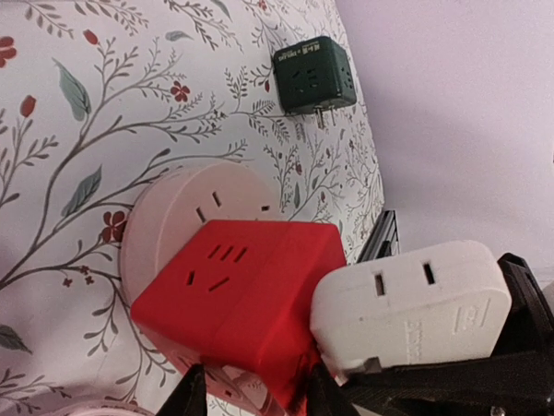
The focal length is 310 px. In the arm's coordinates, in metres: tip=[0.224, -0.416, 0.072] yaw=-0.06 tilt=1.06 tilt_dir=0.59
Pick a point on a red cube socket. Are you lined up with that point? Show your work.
Red cube socket: at (227, 306)
Where the gripper would land if lowered vertically: (257, 379)
Error right in the image ≈ -0.008 m
Error up in the image ≈ 0.026 m
Image right, in the arm's axes = (cos(yaw), sin(yaw)) = (cos(-0.06), sin(-0.06)) = (0.998, -0.060)
Image up, in the arm's axes = (-sin(yaw), cos(yaw)) = (0.060, 0.998)
Move = error right × image right + error up × image up = -0.008 × (0.998, -0.060) + 0.026 × (0.060, 0.998) = (-0.006, 0.026) m
New position = tip + move = (0.224, -0.416) + (-0.006, 0.026) = (0.218, -0.390) m
Distance to move = √((-0.006)² + 0.026²) = 0.027 m
Lined up (within 0.02 m)? 0.027 ≥ 0.02, so no
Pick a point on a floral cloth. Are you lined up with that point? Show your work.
Floral cloth: at (94, 96)
Where the gripper would land if lowered vertically: (257, 379)
Error right in the image ≈ -0.029 m
Error up in the image ≈ 0.112 m
Image right, in the arm's axes = (cos(yaw), sin(yaw)) = (cos(-0.06), sin(-0.06)) = (0.998, -0.060)
Image up, in the arm's axes = (-sin(yaw), cos(yaw)) = (0.060, 0.998)
Move = error right × image right + error up × image up = -0.029 × (0.998, -0.060) + 0.112 × (0.060, 0.998) = (-0.022, 0.114) m
New position = tip + move = (0.224, -0.416) + (-0.022, 0.114) = (0.202, -0.302) m
Distance to move = √((-0.022)² + 0.114²) = 0.116 m
Lined up (within 0.02 m)? 0.116 ≥ 0.02, so no
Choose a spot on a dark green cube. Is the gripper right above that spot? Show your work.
Dark green cube: at (311, 69)
Where the gripper would land if lowered vertically: (257, 379)
Error right in the image ≈ 0.128 m
Error up in the image ≈ 0.193 m
Image right, in the arm's axes = (cos(yaw), sin(yaw)) = (cos(-0.06), sin(-0.06)) = (0.998, -0.060)
Image up, in the arm's axes = (-sin(yaw), cos(yaw)) = (0.060, 0.998)
Move = error right × image right + error up × image up = 0.128 × (0.998, -0.060) + 0.193 × (0.060, 0.998) = (0.139, 0.185) m
New position = tip + move = (0.224, -0.416) + (0.139, 0.185) = (0.363, -0.231) m
Distance to move = √(0.139² + 0.185²) = 0.231 m
Lined up (within 0.02 m)? 0.231 ≥ 0.02, so no
